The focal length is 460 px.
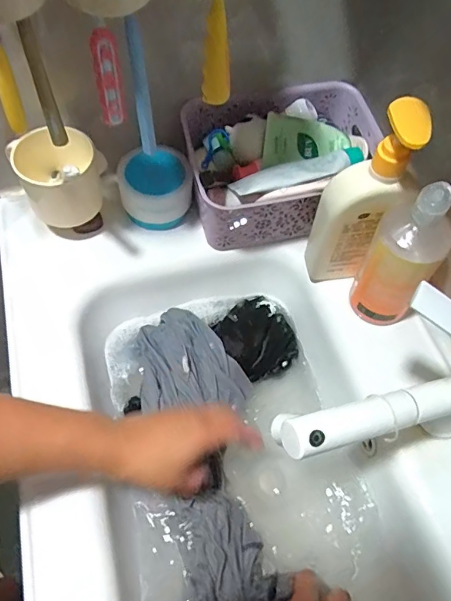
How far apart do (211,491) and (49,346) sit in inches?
9.74

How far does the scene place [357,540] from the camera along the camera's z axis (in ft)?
1.644

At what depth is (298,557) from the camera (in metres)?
0.493

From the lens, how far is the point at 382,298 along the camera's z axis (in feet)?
1.629

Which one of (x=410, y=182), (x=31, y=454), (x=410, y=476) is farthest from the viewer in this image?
(x=410, y=476)

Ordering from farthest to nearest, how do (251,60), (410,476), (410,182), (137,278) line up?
(251,60)
(137,278)
(410,476)
(410,182)

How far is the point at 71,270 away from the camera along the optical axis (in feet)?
1.850

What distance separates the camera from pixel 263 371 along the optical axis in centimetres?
58.5

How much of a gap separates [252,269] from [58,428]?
333 millimetres

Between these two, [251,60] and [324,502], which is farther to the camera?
[251,60]

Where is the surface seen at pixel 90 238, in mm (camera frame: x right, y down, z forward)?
(-168, -78, 579)

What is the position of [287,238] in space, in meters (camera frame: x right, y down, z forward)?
(0.079, -0.079, 0.591)

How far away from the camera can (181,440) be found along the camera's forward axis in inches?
15.72

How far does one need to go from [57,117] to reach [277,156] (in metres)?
0.268

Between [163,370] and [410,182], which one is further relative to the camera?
[163,370]

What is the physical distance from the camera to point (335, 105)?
24.08 inches

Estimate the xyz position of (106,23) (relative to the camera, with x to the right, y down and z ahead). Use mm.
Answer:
(-87, -202, 337)

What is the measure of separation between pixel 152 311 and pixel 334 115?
14.07 inches

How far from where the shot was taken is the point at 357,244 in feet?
1.698

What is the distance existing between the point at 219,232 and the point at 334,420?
284mm

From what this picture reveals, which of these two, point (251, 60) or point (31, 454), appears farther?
point (251, 60)

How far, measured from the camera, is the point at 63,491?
16.81 inches

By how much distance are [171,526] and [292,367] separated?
9.50 inches
